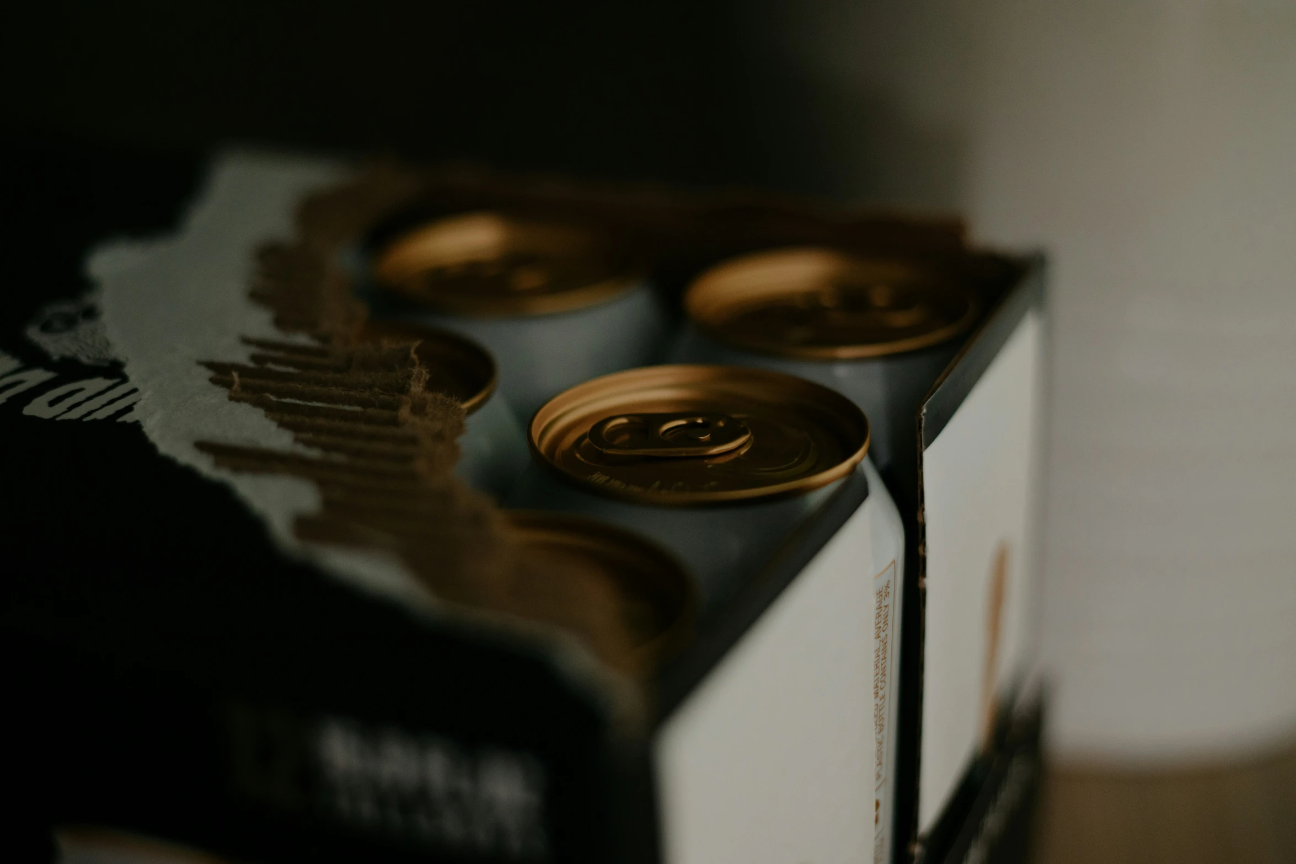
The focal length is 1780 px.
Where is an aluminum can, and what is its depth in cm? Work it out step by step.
Location: (697, 461)
Opposite edges: (534, 456), (871, 469)
Apparent span = √((871 - 534)² + (469 - 456)²) = 337 px
Real span ≈ 5.3 cm
Depth = focal length · real span / apparent span = 1780 · 5.3 / 337 = 28.0 cm
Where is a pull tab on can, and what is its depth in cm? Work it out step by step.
Location: (669, 434)
Opposite edges: (590, 435), (750, 433)
Apparent span = √((750 - 590)² + (435 - 433)²) = 160 px
Real span ≈ 2.6 cm
Depth = focal length · real span / apparent span = 1780 · 2.6 / 160 = 28.9 cm
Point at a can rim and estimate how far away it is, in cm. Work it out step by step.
Location: (697, 375)
Opposite edges: (529, 429), (871, 439)
Apparent span = √((871 - 529)² + (439 - 429)²) = 342 px
Real span ≈ 5.5 cm
Depth = focal length · real span / apparent span = 1780 · 5.5 / 342 = 28.6 cm
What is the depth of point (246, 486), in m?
0.25
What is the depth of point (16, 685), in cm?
24.4
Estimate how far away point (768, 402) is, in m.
0.30
